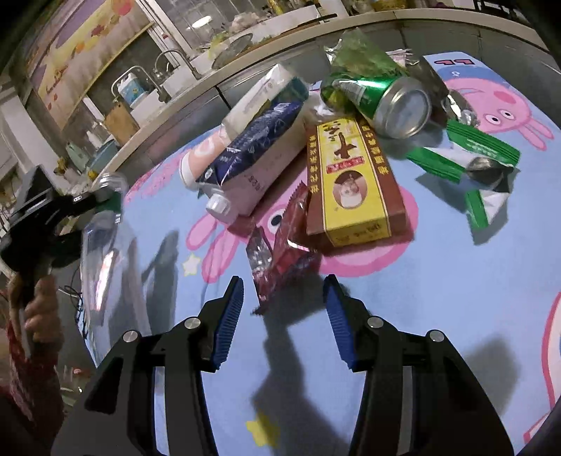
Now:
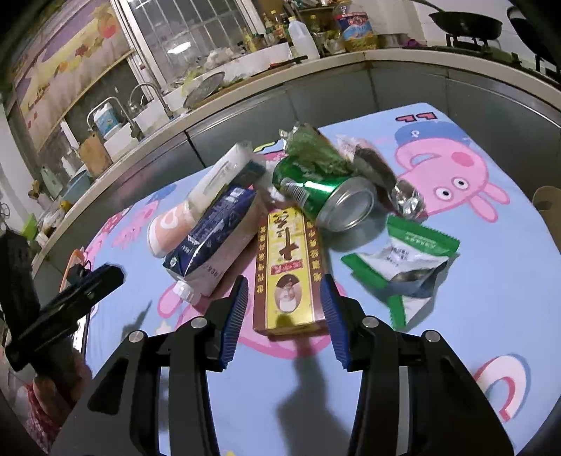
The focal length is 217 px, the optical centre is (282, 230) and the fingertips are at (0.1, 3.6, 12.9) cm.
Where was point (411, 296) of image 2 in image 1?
[490, 190]
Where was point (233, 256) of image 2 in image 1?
[279, 168]
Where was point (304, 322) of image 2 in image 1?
[374, 218]
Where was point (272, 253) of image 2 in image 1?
[326, 154]
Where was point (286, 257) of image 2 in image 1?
[343, 156]
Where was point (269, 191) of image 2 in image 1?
[315, 109]
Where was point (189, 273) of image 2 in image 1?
[227, 181]
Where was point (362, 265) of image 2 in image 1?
[431, 157]
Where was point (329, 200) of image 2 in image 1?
[385, 97]
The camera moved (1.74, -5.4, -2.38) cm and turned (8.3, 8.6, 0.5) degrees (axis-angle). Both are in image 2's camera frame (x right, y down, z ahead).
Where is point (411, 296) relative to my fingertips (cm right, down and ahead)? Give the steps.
Match in image 1: (490, 190)
Lens distortion: too large to triangulate
Depth ~ 12.1 cm
Right of the camera ~ 8.6 cm
Down from the camera ~ 4.4 cm
From the fingertips = (right, down, depth) - fingertips = (8.6, 4.4, 12.1) - (0.1, 3.6, 12.9) = (8.5, 0.8, -0.8) cm
Is that point where the fingertips would close? no
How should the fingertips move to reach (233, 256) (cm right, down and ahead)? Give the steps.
Match in image 1: (279, 168)
Lens distortion: small
With the camera's turn undone = (279, 168) rotated by (-8.3, -8.6, -0.5) degrees = (246, 200)
Parallax in y = 200 - 256 = -56 px
Pixels from centre = 200 - 230 = -30 px
Depth = (focal length * move down - pixels from centre * move ahead) / parallax = (217 * (-5.4) - (-30) * (-2.38)) / (-56) = (-1171.8 - 71.4) / (-56) = -1243.2 / (-56) = 22.2 cm
Right of the camera = (x - centre x) * depth / focal length = (233 - 282) * 22.2 / 217 = -5.0 cm
Down from the camera = (y - centre y) * depth / focal length = (256 - 230) * 22.2 / 217 = 2.7 cm
From the fingertips = (right, down, depth) - fingertips = (-5.0, 2.7, 22.2) - (0.1, 3.6, 12.9) = (-5.1, -0.9, 9.3) cm
Is that point where the fingertips would close? no
